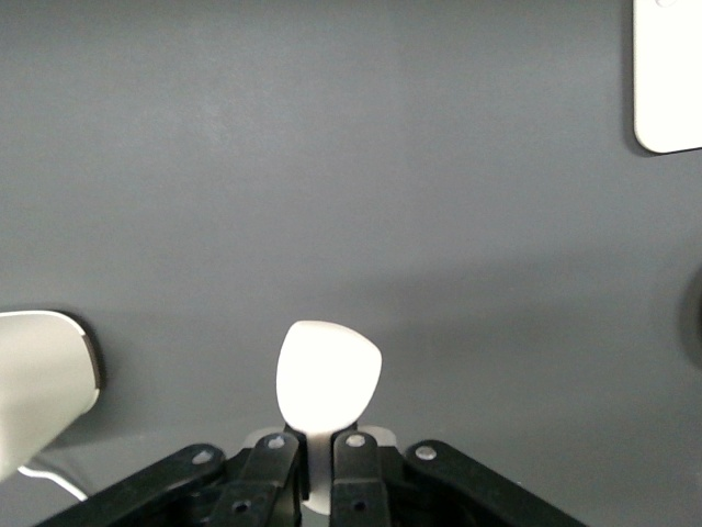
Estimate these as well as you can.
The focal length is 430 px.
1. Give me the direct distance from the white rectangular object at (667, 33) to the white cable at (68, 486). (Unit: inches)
35.6 inches
